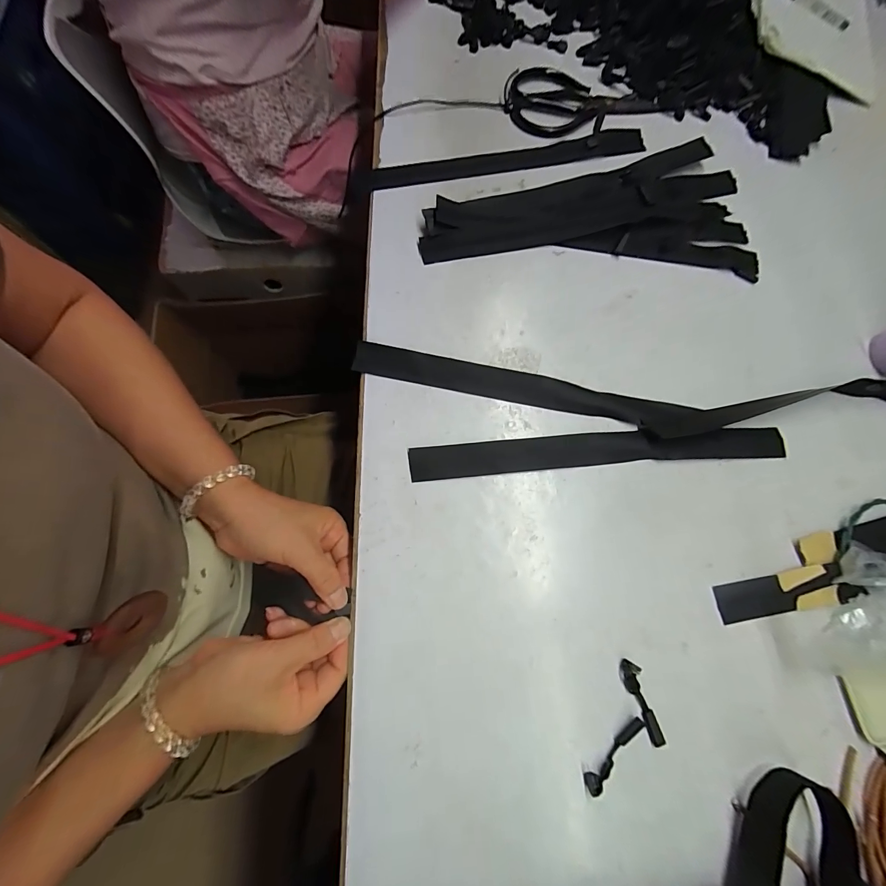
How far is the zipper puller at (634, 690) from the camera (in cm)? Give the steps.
Endpoints: (625, 658), (655, 747)
True size ≈ 7.3 cm
Size in pixels = sqrt((655 - 625)^2 + (747 - 658)^2) = 94 px
Focal length ≈ 380 px
Distance from the camera = focal length * true size / size in pixels = 380 * 7.3 / 94 = 29.5 cm
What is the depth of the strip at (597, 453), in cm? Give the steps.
Endpoints: (409, 463), (783, 439)
True size ≈ 34.7 cm
Size in pixels = sqrt((783 - 409)^2 + (463 - 439)^2) = 375 px
Distance from the camera = focal length * true size / size in pixels = 380 * 34.7 / 375 = 35.2 cm
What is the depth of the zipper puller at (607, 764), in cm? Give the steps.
Endpoints: (638, 716), (587, 793)
True size ≈ 6.9 cm
Size in pixels = sqrt((638 - 587)^2 + (793 - 716)^2) = 92 px
Distance from the camera = focal length * true size / size in pixels = 380 * 6.9 / 92 = 28.5 cm
